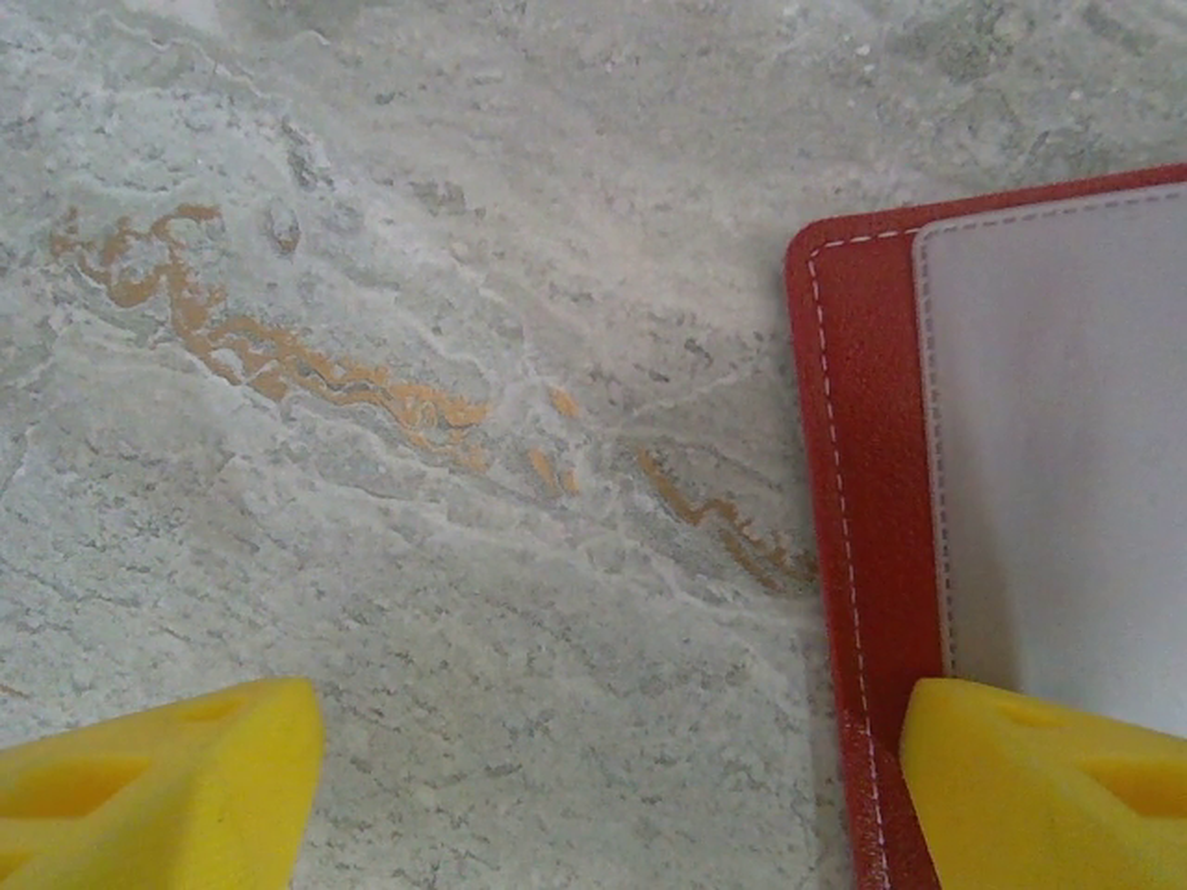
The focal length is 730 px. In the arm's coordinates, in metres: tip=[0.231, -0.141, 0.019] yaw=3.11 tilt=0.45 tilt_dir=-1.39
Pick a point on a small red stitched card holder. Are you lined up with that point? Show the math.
Small red stitched card holder: at (991, 343)
Where the gripper would land: (618, 699)
Gap right in the picture ~ 0.048 m
Gap up in the picture ~ 0.048 m
Picture right, in the arm's axes = (cos(yaw), sin(yaw)) = (cos(3.11), sin(3.11)) = (-1.000, 0.032)
Picture up, in the arm's axes = (-sin(yaw), cos(yaw)) = (-0.032, -1.000)
Move = gap right * picture right + gap up * picture up = 0.048 * (-1.000, 0.032) + 0.048 * (-0.032, -1.000) = (-0.050, -0.046) m
Goal = tip + move = (0.231, -0.141) + (-0.050, -0.046) = (0.181, -0.187) m
Distance to move = sqrt((-0.050)**2 + (-0.046)**2) = 0.068 m
Lined up (within 0.02 m)? 0.068 >= 0.02, so no
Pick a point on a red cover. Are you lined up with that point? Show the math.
Red cover: at (850, 279)
Where the gripper would land: (618, 699)
Gap right in the picture ~ 0.030 m
Gap up in the picture ~ 0.056 m
Picture right, in the arm's axes = (cos(yaw), sin(yaw)) = (cos(3.11), sin(3.11)) = (-1.000, 0.032)
Picture up, in the arm's axes = (-sin(yaw), cos(yaw)) = (-0.032, -1.000)
Move = gap right * picture right + gap up * picture up = 0.030 * (-1.000, 0.032) + 0.056 * (-0.032, -1.000) = (-0.032, -0.055) m
Goal = tip + move = (0.231, -0.141) + (-0.032, -0.055) = (0.199, -0.196) m
Distance to move = sqrt((-0.032)**2 + (-0.055)**2) = 0.064 m
Lined up (within 0.02 m)? 0.064 >= 0.02, so no
